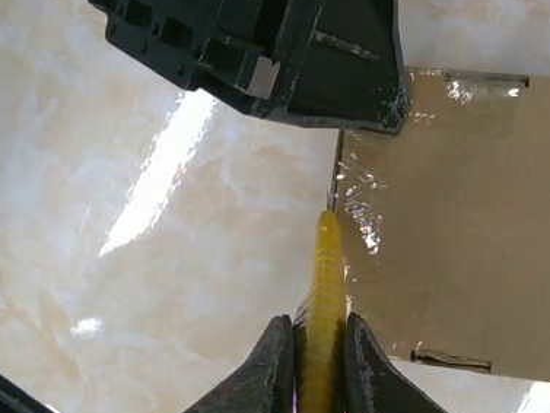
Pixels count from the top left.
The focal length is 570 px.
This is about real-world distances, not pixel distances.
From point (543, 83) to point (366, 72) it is 6.9 cm.
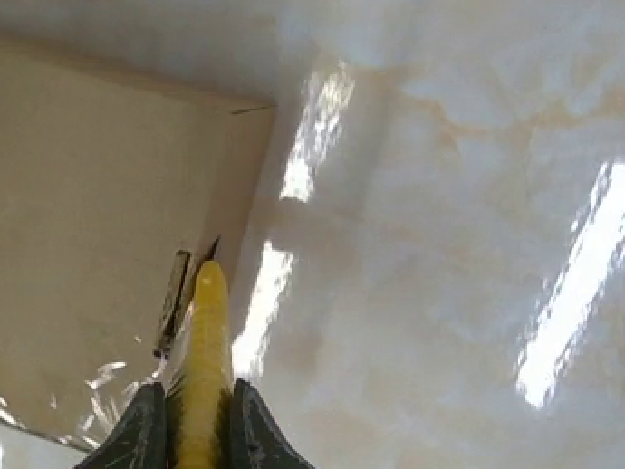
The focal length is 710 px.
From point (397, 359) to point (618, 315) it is 6.7 cm.
